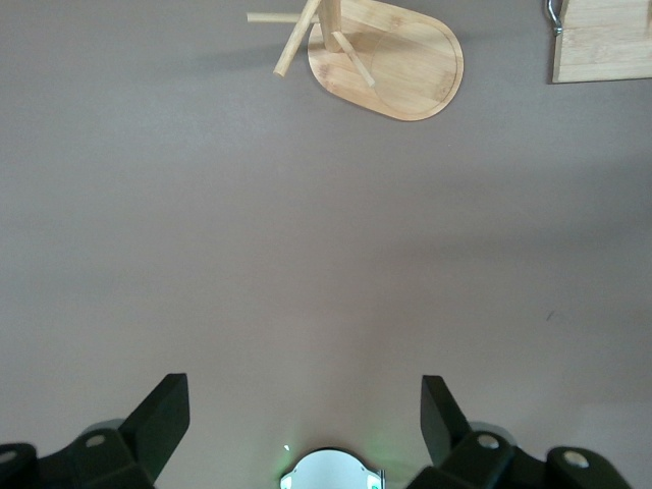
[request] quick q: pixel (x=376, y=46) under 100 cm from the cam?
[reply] Yes.
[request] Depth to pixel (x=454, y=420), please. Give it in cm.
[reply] 12 cm.
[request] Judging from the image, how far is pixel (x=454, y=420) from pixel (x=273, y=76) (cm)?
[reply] 55 cm.
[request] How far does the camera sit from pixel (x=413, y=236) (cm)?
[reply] 62 cm.
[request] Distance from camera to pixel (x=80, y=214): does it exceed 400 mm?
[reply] Yes.
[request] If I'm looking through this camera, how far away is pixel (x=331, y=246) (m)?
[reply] 0.63 m.
